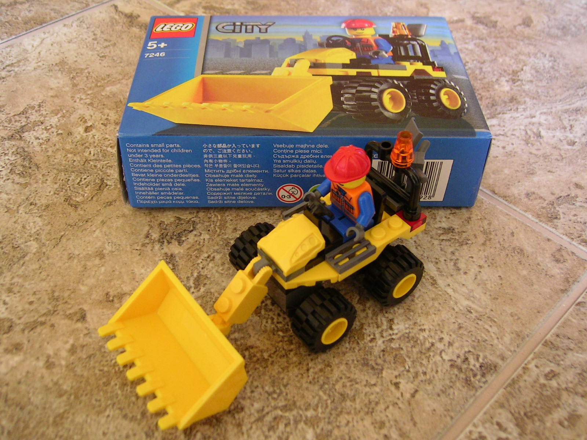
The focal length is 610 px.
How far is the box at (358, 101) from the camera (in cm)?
27.2
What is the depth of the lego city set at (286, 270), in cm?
19.8
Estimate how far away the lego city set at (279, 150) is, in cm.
27.2
